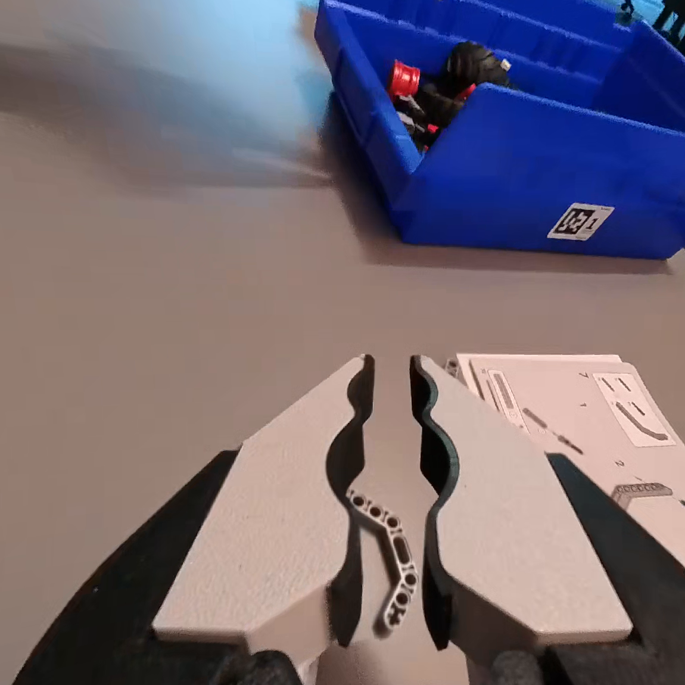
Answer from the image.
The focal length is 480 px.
<question>Estimate how far from the lens the spot at pixel x=174, y=93 is. Measure in cm. Leave out the unit.</question>
<answer>34.9</answer>
<question>distance camera the spot at pixel x=298, y=5
Measure in cm. Leave out the unit.</question>
<answer>50.6</answer>
<question>What is the true 3D distance from the spot at pixel x=39, y=185 to the spot at pixel x=25, y=494? Measure in cm. Leave out the unit.</question>
<answer>16.2</answer>
<question>Compare the depth of the spot at pixel x=522, y=534 and the spot at pixel x=25, y=494; which is closer to the camera?</question>
<answer>spot at pixel x=522, y=534</answer>
<question>For this image, determine the depth of the spot at pixel x=578, y=309. Measure in cm. Leave out the unit.</question>
<answer>32.0</answer>
<question>What depth does the camera see the spot at pixel x=39, y=185 at? Measure in cm. Leave out the unit.</question>
<answer>26.4</answer>
<question>what is distance of the spot at pixel x=242, y=582 to the camera
Measure in cm. Leave out the unit.</question>
<answer>6.7</answer>
<question>Roughly how far is the spot at pixel x=522, y=534 from the spot at pixel x=578, y=309 in the actual scene? Measure in cm. Leave out the unit.</question>
<answer>28.9</answer>
